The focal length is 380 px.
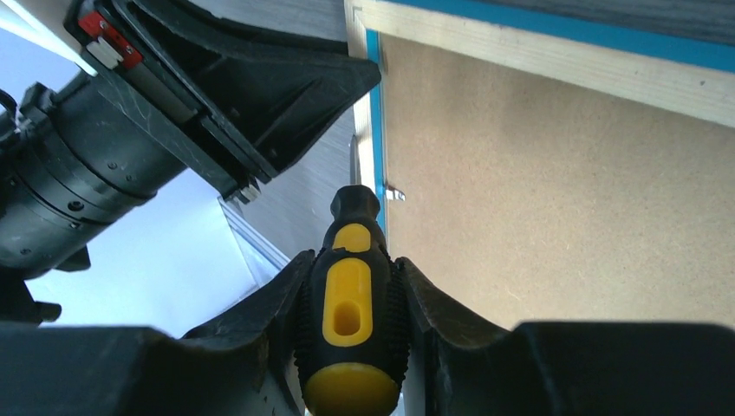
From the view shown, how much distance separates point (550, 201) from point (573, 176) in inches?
0.75

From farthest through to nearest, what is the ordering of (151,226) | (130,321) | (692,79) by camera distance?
(130,321) > (151,226) > (692,79)

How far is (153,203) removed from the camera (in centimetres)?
61.4

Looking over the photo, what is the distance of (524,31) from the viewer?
0.466 feet

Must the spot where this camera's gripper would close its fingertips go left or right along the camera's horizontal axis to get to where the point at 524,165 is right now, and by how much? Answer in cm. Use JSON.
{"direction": "right", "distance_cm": 8.1}

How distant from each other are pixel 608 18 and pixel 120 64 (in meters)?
0.176

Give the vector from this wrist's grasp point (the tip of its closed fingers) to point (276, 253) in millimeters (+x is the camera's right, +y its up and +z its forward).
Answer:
(-141, -50, 471)

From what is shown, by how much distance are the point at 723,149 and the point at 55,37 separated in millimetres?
221

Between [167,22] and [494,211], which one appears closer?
[167,22]

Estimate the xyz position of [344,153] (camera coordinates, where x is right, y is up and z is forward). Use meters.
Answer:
(-0.015, 0.048, 0.305)

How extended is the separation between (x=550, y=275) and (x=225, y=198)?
0.175m

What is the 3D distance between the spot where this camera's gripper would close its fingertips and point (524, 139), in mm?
96

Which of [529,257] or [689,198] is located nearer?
[689,198]

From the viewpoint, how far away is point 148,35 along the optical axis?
13.3 cm

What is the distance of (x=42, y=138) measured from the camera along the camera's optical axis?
0.155m

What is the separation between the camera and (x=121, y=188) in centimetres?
16.9

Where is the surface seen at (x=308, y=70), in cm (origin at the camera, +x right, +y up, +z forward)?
(-2.6, 6.9, 18.3)

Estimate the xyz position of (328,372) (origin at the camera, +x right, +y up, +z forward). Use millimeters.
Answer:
(-8, -39, 90)

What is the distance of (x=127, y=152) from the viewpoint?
0.160 meters

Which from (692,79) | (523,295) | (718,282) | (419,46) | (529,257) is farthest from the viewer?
(523,295)

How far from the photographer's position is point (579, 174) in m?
0.162

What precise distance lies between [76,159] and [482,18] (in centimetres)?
17.8

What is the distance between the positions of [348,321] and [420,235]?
18.4cm

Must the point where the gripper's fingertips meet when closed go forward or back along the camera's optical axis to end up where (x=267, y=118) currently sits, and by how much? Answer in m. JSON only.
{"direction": "forward", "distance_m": 0.035}

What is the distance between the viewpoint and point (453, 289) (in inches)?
11.22

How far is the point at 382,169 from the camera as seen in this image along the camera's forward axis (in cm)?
26.0

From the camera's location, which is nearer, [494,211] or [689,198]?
[689,198]
